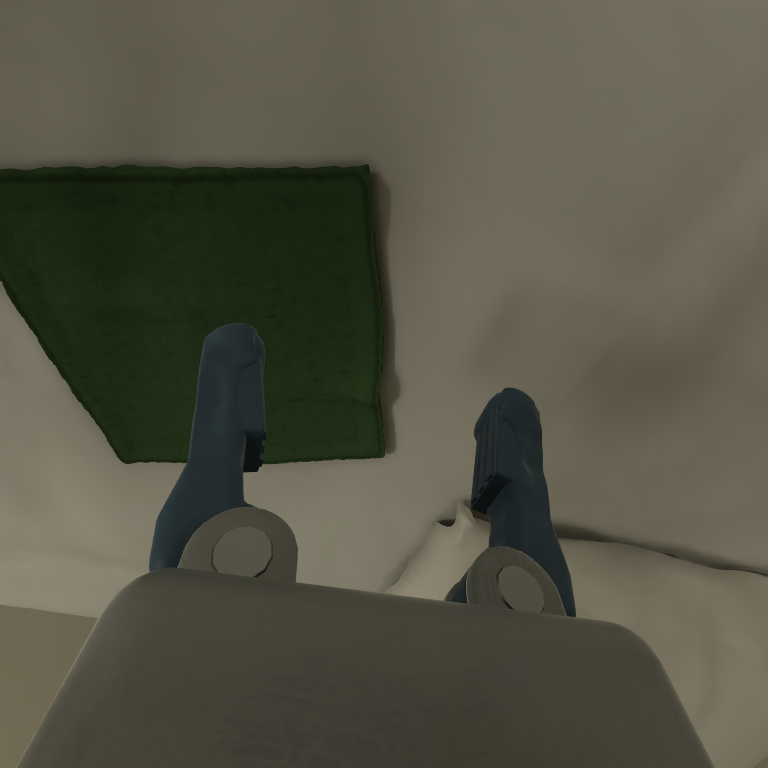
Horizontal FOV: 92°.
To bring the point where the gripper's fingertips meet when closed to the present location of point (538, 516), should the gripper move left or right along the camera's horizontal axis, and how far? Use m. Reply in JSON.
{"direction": "right", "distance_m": 0.038}

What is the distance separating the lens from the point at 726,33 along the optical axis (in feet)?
0.57

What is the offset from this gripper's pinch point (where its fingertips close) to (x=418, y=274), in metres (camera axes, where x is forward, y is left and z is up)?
(0.117, -0.024, 0.071)

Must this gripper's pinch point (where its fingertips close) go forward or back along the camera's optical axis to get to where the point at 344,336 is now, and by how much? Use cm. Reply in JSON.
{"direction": "forward", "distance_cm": 13.5}

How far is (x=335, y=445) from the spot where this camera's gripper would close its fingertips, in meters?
0.21

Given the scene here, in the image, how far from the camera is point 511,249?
0.23 metres

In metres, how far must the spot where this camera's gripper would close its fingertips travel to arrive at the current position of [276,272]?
0.14

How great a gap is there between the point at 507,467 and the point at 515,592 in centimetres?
3.4

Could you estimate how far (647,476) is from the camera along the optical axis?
14.17 inches

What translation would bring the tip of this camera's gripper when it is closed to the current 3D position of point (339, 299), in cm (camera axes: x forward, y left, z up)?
(11.7, 2.7, 5.5)

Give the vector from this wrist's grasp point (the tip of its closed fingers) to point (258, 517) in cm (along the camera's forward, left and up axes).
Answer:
(-5.8, 2.0, -2.4)

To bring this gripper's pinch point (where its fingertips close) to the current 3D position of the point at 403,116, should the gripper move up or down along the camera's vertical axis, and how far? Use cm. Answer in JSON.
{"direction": "up", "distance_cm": 13.8}

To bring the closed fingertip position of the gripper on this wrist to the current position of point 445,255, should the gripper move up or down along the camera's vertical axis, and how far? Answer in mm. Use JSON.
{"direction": "up", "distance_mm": 81}

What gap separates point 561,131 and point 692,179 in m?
0.09

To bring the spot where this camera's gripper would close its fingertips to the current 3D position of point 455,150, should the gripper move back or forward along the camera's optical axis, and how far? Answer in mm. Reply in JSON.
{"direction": "forward", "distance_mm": 77}

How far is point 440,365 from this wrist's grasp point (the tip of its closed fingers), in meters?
0.17

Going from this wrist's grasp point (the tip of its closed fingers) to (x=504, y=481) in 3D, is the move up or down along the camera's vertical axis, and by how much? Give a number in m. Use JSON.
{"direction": "down", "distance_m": 0.025}

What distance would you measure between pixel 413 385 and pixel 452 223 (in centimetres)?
12.4

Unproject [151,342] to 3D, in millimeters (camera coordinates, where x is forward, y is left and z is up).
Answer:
(260, 163, 29)

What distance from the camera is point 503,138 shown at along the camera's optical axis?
0.20 metres
